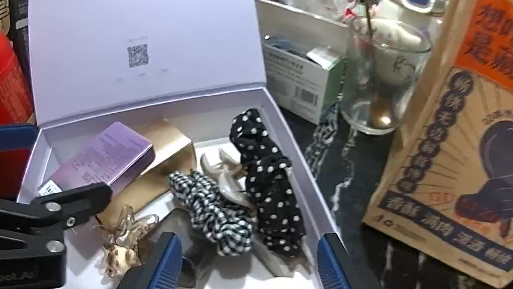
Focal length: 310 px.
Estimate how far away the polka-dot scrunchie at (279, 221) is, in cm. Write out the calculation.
Physical span ~ 9.8 cm
Edges: (247, 110), (292, 256)
Span in the image = sqrt((292 - 247)**2 + (256 - 110)**2) = 153 px
Distance from the camera = focal length * physical span / span in the image = 310 * 9.8 / 153 = 19.9 cm
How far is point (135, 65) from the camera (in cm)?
24.9
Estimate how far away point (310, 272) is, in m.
0.203
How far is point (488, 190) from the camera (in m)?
0.153
